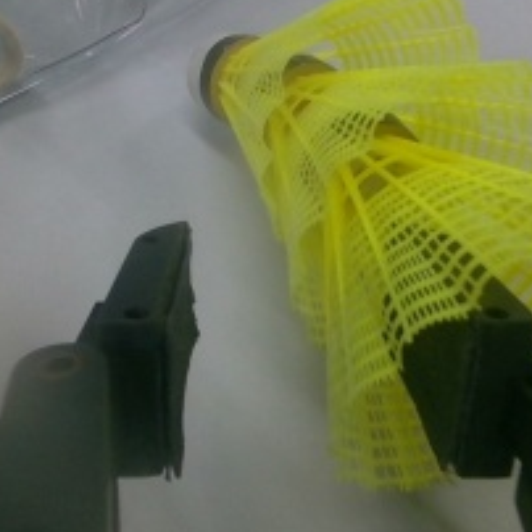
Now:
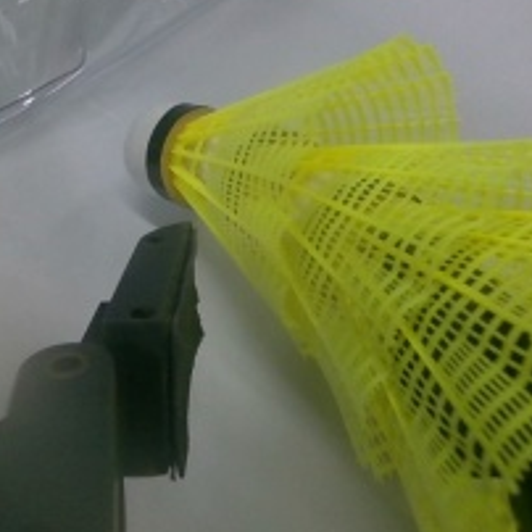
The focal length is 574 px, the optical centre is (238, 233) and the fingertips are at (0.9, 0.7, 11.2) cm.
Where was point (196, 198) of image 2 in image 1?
[236, 117]
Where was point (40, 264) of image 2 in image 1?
[99, 189]
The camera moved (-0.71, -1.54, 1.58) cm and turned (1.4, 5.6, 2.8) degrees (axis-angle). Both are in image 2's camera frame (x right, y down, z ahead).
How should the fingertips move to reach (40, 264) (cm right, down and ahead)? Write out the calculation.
In image 1: (99, 189)
Lens distortion: small
Corrected for the turn = (99, 189) rotated by (-1.4, -5.6, -2.8) degrees = (37, 210)
Parallax in y = 210 − 264 = -54 px
Pixels from centre = 210 − 233 = -23 px
Depth = (focal length × move down − pixels from centre × move ahead) ÷ parallax = (574 × (-1.54) − (-23) × 1.58) ÷ (-54) = (-883.96 − (-36.34)) ÷ (-54) = -847.62 ÷ (-54) = 15.7 cm
Right of the camera = (x − centre x) × depth ÷ focal length = (40 − 238) × 15.7 ÷ 574 = -5.4 cm
Down from the camera = (y − centre y) × depth ÷ focal length = (264 − 233) × 15.7 ÷ 574 = 0.8 cm
Offset = (right, down, depth) − fingertips = (-5.4, 0.8, 15.7) − (0.9, 0.7, 11.2) = (-6.3, 0.1, 4.5) cm
Is that point where the fingertips would close? no
